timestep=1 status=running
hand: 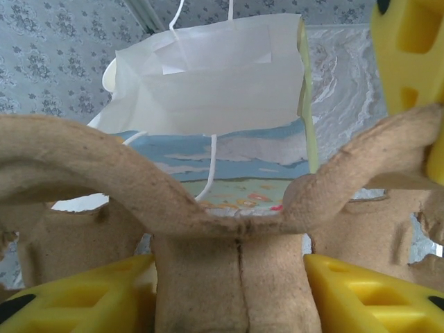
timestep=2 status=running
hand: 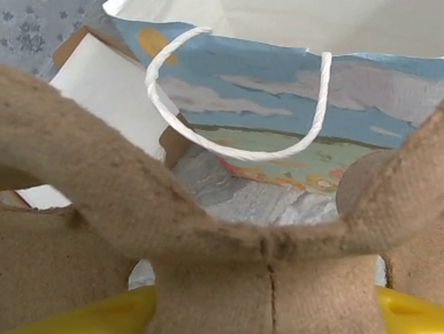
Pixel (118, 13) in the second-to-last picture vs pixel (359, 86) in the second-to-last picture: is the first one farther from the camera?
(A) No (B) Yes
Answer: B
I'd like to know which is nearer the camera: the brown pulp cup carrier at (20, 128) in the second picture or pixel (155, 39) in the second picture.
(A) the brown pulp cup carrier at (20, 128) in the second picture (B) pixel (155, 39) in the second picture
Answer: A
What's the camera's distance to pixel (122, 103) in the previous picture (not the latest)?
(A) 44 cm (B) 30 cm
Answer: B
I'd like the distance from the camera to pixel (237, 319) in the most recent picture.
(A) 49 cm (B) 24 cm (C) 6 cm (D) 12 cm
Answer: C
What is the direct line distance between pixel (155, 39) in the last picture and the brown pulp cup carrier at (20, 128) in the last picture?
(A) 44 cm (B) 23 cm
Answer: B
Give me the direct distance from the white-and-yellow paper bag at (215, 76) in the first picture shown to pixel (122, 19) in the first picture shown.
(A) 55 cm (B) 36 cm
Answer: A
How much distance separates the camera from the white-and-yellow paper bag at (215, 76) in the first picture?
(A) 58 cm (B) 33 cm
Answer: B
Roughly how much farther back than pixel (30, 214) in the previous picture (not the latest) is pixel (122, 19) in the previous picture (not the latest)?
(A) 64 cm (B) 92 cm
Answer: A
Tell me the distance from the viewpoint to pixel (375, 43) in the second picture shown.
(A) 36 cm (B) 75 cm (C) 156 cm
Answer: A
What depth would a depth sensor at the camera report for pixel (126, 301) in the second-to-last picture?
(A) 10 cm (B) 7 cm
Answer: B
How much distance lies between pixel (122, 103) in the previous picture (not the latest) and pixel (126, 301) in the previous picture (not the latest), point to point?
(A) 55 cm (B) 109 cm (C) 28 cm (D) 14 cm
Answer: C
